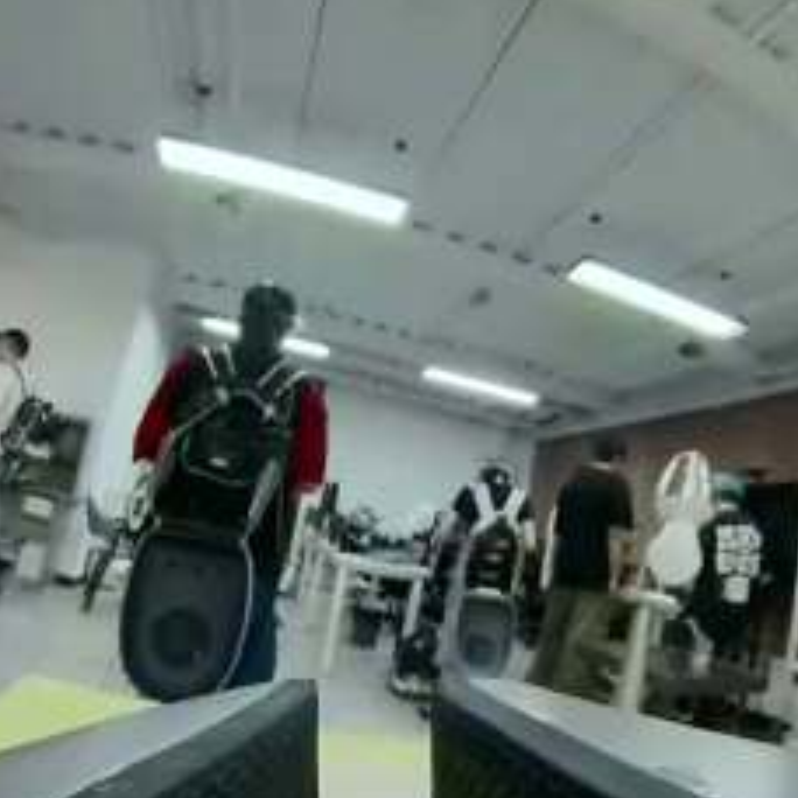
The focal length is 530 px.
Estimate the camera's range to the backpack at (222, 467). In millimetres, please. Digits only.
1418
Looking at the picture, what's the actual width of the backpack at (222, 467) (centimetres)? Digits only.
31
